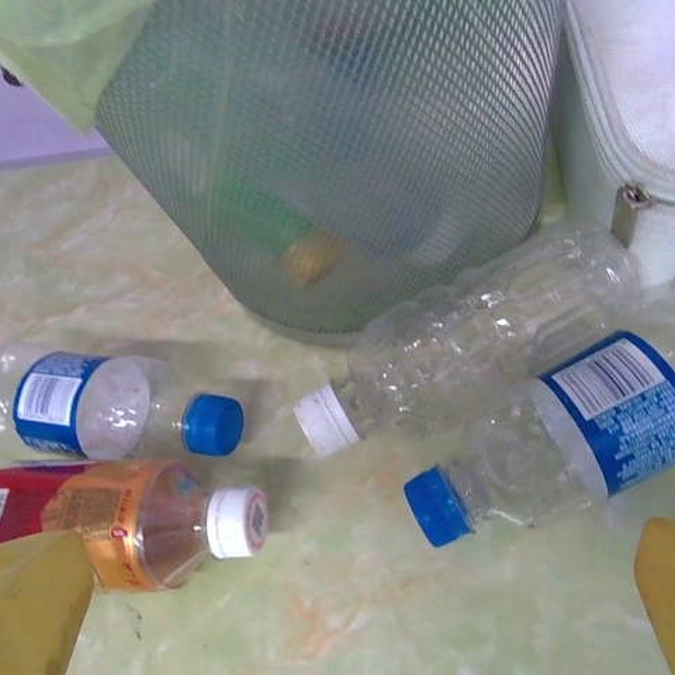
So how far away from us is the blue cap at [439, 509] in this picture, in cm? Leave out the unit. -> 21.8
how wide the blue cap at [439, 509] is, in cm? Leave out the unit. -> 1.8
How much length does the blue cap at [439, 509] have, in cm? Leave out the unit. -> 2.9
